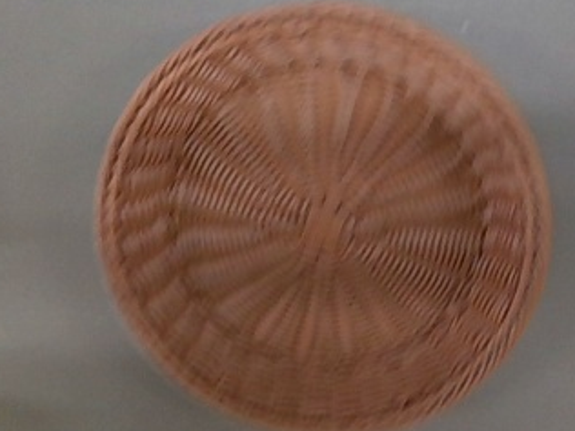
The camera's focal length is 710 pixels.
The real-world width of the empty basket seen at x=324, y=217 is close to 29.1 centimetres.
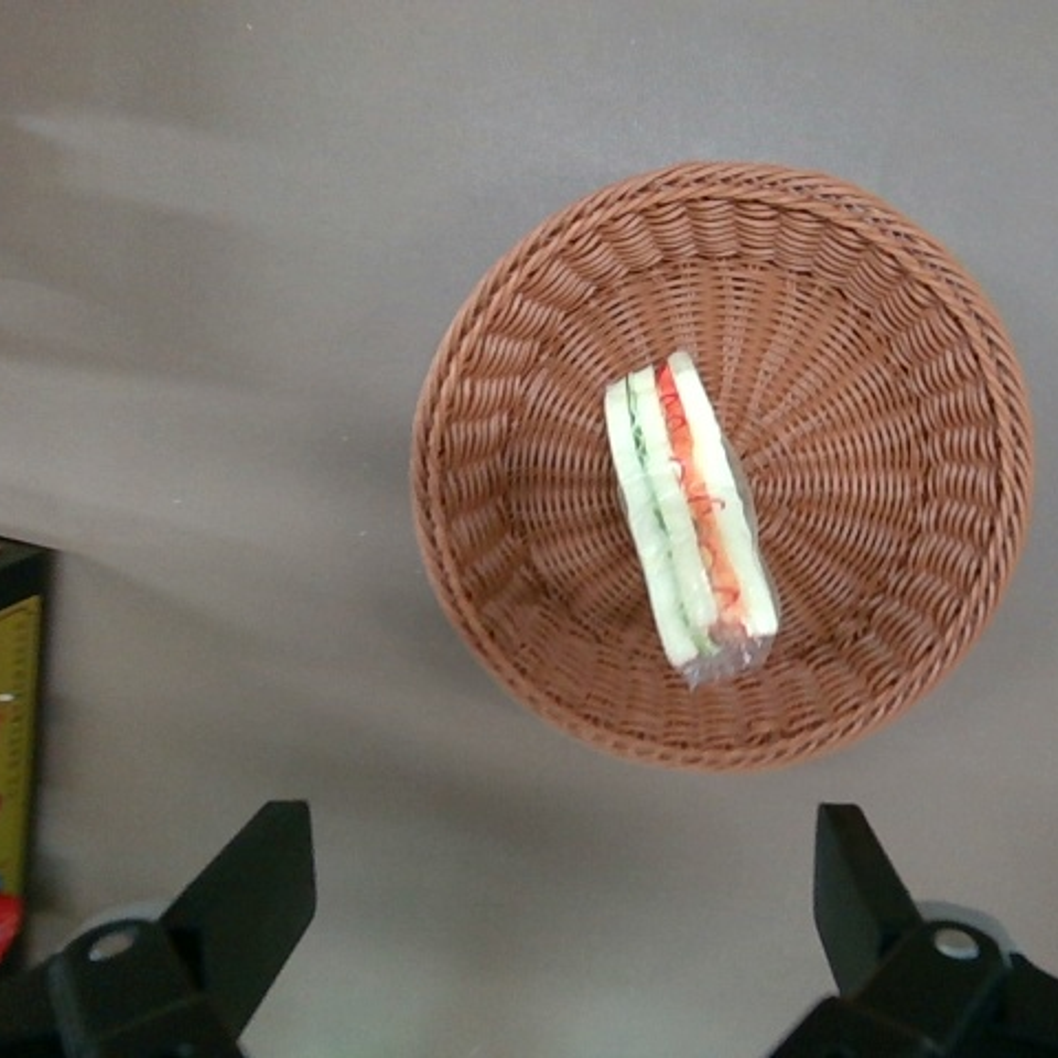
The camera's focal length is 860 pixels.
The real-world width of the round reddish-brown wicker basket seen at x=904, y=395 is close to 28.9 centimetres.
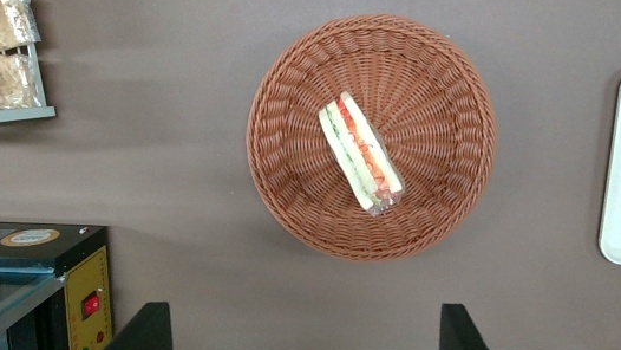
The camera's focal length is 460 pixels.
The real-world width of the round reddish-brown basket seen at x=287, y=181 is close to 29.2 centimetres.
